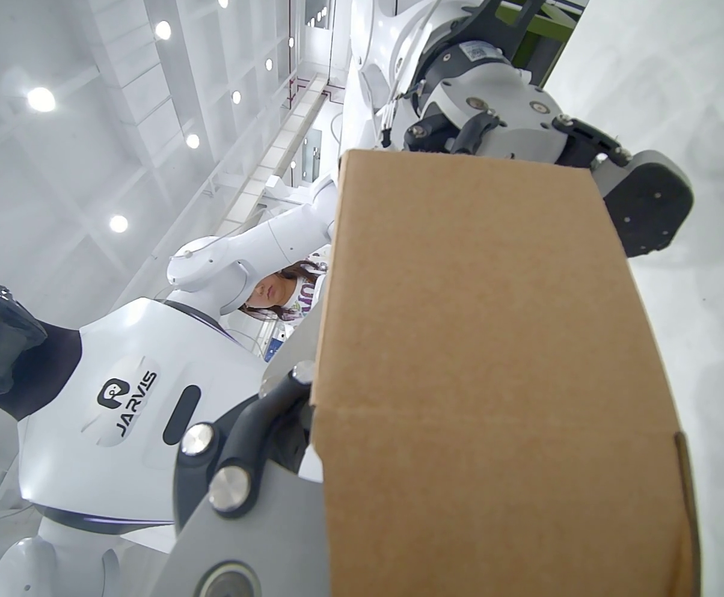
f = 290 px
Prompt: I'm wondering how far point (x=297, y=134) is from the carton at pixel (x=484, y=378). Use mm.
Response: 7123 mm

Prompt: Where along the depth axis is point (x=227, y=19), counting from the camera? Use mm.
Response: 4225 mm

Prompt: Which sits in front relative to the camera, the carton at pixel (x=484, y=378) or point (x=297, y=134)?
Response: the carton at pixel (x=484, y=378)

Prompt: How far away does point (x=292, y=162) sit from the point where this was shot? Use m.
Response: 5.974 m

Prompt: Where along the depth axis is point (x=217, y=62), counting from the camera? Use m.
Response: 4.387 m

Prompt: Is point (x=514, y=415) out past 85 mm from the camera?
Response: no

